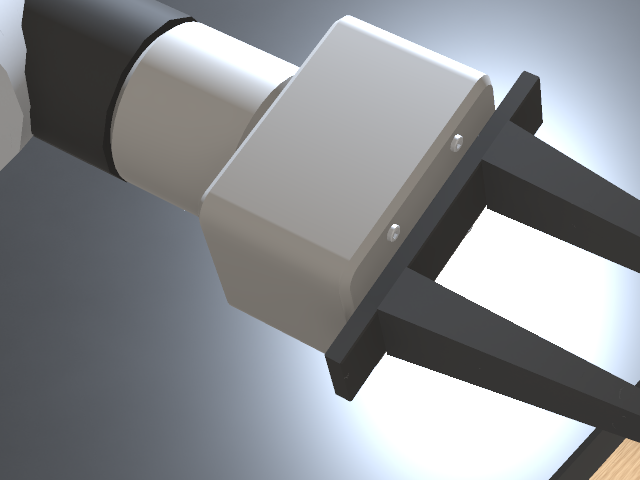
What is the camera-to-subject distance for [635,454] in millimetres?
2011

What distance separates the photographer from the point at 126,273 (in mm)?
848

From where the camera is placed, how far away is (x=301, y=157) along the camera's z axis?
21.61 inches

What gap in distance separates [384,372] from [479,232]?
3.77 inches

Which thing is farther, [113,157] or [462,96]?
[113,157]

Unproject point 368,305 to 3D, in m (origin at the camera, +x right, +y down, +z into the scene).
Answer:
(0.013, 0.018, 0.541)

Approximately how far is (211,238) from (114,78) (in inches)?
2.42

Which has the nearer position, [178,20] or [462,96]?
[462,96]

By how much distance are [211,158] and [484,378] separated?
10.2 centimetres

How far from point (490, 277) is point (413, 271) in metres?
0.305

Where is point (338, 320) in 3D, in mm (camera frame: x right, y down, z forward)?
(5, 23, 548)

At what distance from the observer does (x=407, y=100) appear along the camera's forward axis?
1.818ft

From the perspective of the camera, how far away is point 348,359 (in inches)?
21.10

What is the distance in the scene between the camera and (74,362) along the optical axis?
0.809m

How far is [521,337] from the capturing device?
0.530 meters

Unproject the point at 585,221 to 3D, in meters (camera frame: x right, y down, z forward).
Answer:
(0.075, -0.005, 0.554)

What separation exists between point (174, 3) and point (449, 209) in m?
0.466

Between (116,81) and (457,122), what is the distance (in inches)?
4.11

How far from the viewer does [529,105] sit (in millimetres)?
576

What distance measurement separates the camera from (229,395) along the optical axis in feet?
2.609
